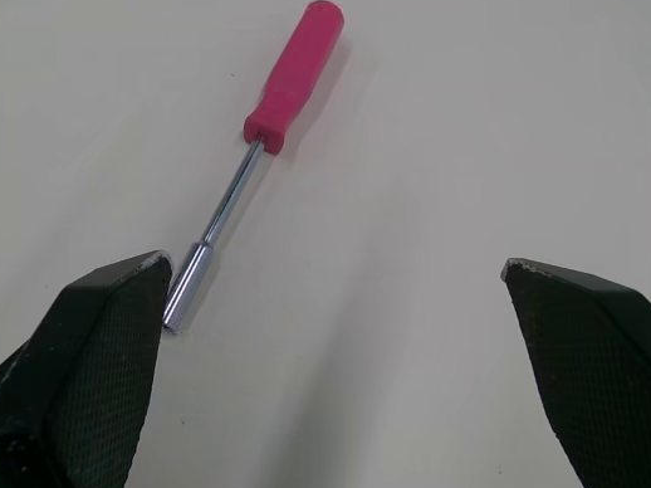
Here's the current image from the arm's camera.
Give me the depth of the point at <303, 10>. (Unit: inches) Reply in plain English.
Depth: 9.7 inches.
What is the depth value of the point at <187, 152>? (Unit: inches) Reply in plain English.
Its depth is about 7.9 inches.
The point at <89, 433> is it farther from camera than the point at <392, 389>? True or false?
false
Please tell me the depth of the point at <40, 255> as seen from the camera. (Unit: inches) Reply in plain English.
6.6 inches, roughly.
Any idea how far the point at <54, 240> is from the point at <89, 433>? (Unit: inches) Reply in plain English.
Best guess: 5.2 inches.
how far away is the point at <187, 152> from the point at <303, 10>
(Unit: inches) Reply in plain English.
Just about 4.1 inches.
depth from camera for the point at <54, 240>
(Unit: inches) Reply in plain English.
The point at <54, 240> sits about 6.8 inches away.
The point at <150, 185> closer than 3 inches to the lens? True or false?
false
